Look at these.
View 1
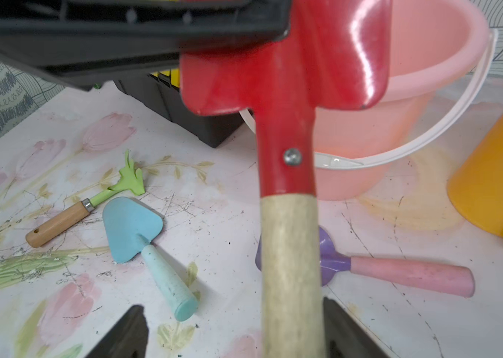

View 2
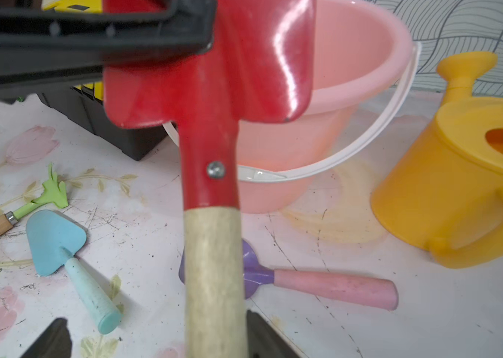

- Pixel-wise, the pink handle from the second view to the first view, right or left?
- Right.
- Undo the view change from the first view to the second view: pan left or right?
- Left.
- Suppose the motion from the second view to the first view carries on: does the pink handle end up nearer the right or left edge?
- Right.
